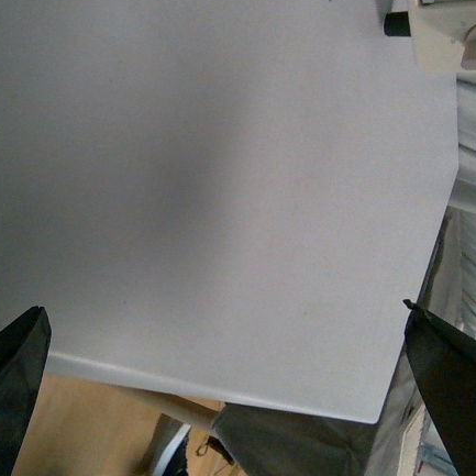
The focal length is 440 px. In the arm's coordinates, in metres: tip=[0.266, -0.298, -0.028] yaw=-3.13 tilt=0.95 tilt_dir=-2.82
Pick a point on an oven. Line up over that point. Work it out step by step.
Oven: at (438, 36)
Where the gripper would land: (53, 253)
Gap right in the image ≈ 0.280 m
Gap up in the image ≈ 0.092 m
Image right, in the arm's axes = (cos(yaw), sin(yaw)) = (cos(-3.13), sin(-3.13)) = (-1.000, -0.012)
Image up, in the arm's axes = (-sin(yaw), cos(yaw)) = (0.012, -1.000)
Move = gap right × image right + gap up × image up = 0.280 × (-1.000, -0.012) + 0.092 × (0.012, -1.000) = (-0.279, -0.095) m
Goal = tip + move = (0.266, -0.298) + (-0.279, -0.095) = (-0.013, -0.393) m
Distance to move = √((-0.279)² + (-0.095)²) = 0.295 m
Already lined up (within 0.02 m)? 0.295 ≥ 0.02, so no
